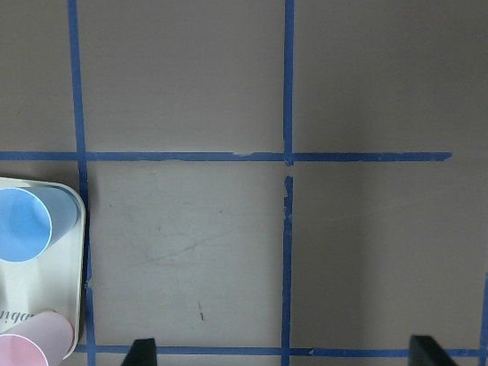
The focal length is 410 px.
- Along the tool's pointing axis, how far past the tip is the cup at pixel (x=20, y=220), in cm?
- 30.3 cm.
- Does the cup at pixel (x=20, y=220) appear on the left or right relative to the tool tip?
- Should be left.
